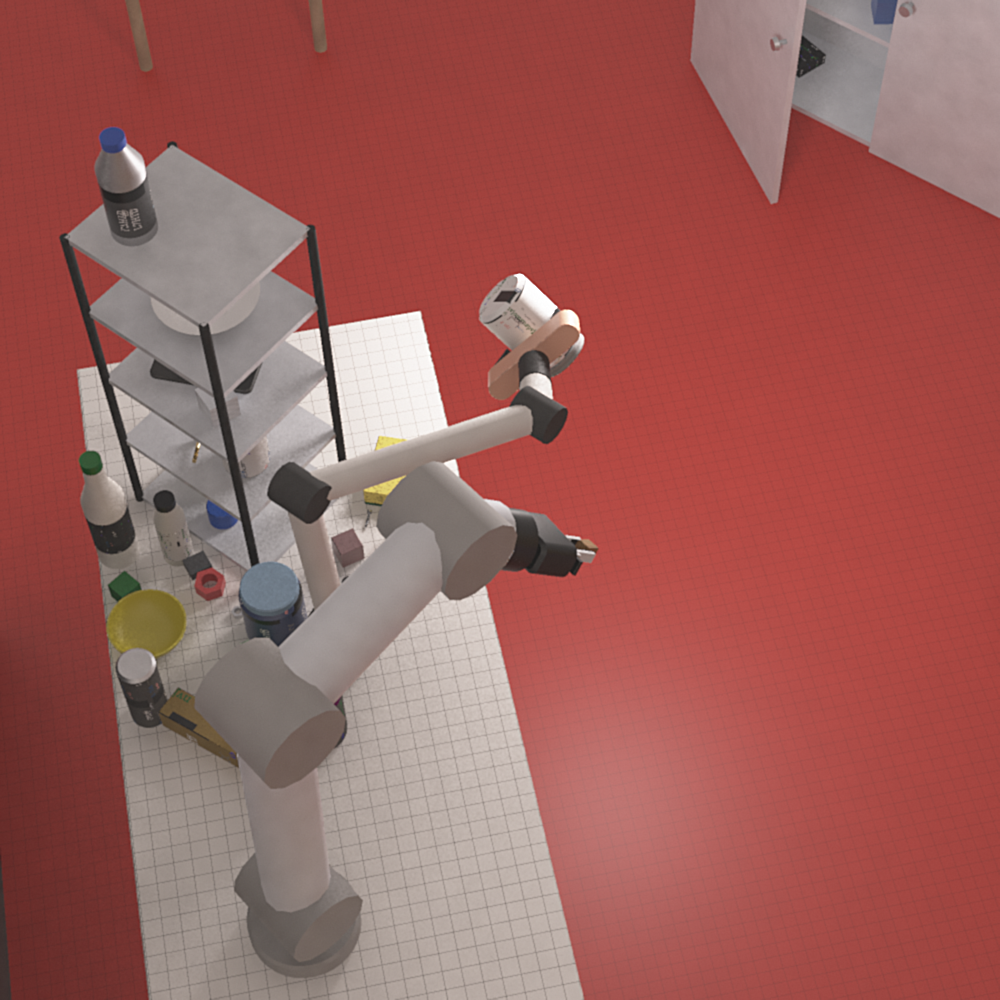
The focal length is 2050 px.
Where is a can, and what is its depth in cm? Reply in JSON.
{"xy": [141, 686], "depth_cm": 268.2}
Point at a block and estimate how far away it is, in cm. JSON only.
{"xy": [196, 564], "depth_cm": 290.8}
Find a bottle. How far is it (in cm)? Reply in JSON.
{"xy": [171, 528], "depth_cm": 284.4}
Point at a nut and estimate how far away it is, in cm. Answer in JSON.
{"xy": [208, 577], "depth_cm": 290.2}
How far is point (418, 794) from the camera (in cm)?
272.0
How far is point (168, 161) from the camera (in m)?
2.581
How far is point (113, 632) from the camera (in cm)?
284.4
